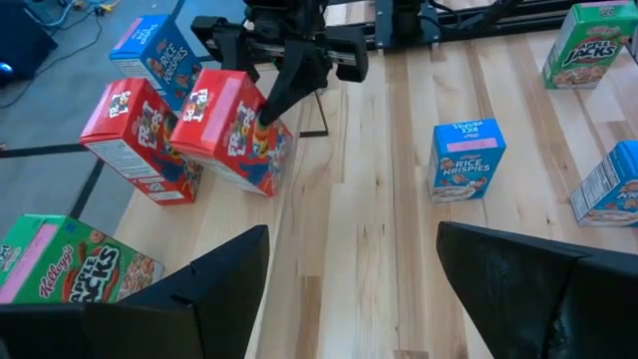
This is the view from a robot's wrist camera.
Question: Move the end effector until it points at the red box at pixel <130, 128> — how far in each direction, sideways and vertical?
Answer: I'd say 0.176 m to the left and 0.005 m up.

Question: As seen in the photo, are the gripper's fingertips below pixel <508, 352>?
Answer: No.

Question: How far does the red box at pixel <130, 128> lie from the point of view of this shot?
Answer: It's about 0.277 m away.

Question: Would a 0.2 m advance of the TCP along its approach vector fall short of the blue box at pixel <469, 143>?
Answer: yes

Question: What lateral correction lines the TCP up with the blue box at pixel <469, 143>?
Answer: It comes to 0.157 m to the right.

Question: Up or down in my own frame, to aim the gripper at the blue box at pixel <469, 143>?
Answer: To aim directly at the blue box at pixel <469, 143>, the end effector must shift, in its own frame, down.

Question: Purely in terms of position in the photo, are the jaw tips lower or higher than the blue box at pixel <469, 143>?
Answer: In the photo, the jaw tips appear lower than the blue box at pixel <469, 143>.

